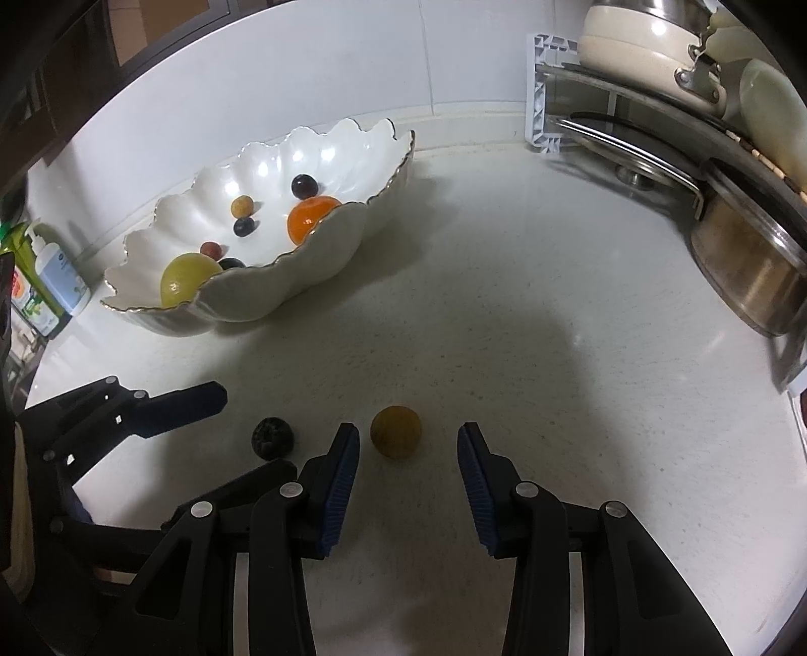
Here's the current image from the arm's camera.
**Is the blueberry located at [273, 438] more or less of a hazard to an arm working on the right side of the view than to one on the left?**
less

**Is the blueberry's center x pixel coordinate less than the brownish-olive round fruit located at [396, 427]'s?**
yes

